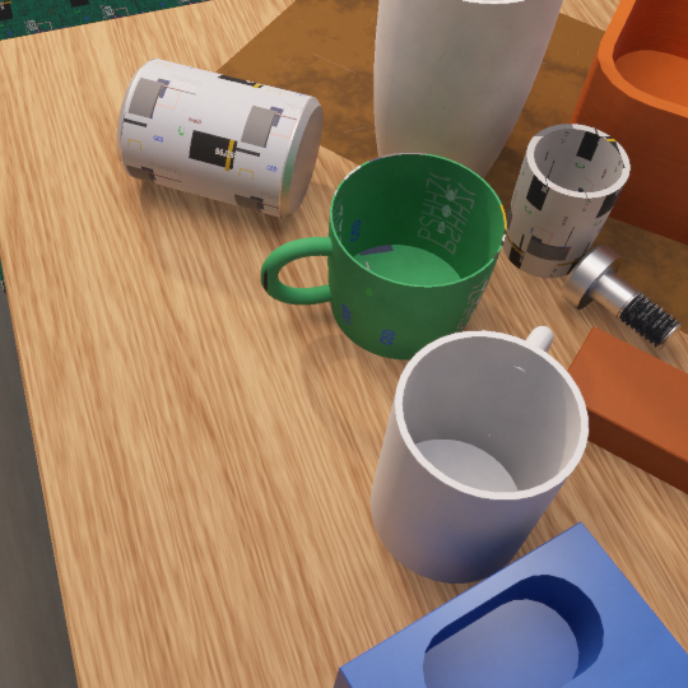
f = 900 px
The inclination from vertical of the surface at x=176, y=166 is 10 degrees.
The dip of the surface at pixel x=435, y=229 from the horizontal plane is 84 degrees.
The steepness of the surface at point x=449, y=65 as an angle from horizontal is 89 degrees.
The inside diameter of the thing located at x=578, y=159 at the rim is 2 inches.
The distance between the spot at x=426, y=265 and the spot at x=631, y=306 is 5 inches.
